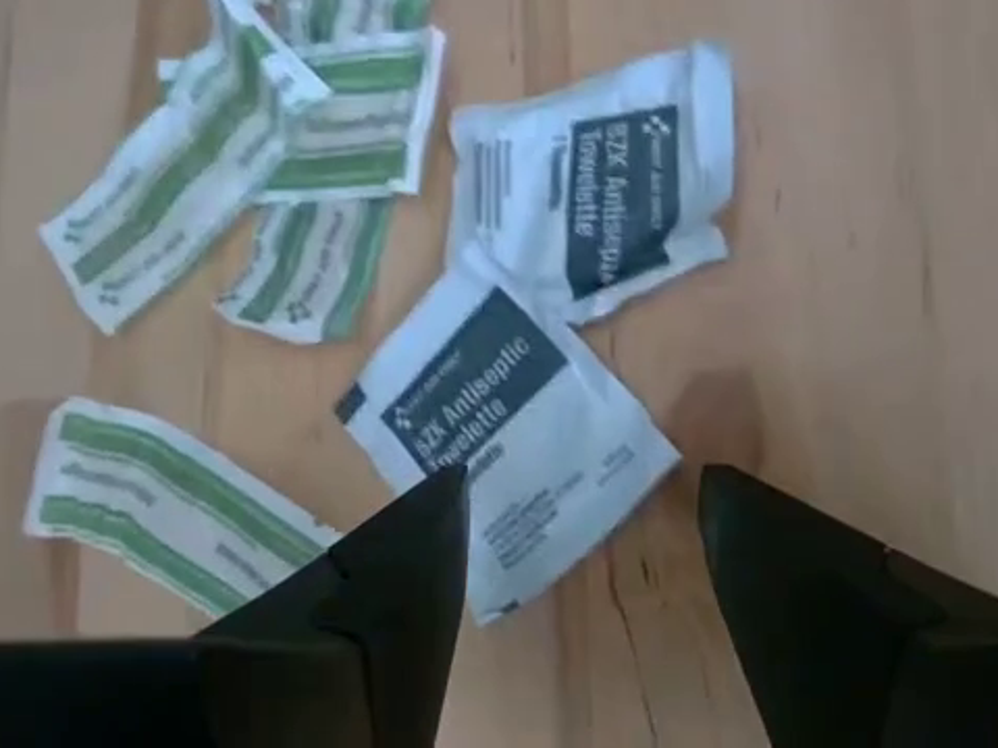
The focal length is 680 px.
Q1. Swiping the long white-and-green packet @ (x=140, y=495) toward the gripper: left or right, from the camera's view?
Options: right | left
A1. right

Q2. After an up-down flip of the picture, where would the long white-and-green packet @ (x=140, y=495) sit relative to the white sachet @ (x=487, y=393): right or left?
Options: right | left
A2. left

